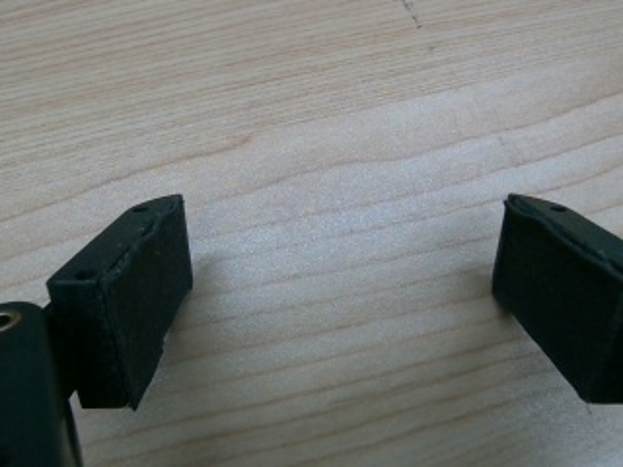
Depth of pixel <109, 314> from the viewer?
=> 6.4 cm
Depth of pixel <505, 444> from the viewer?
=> 9.0 cm
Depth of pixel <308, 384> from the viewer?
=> 9.6 cm
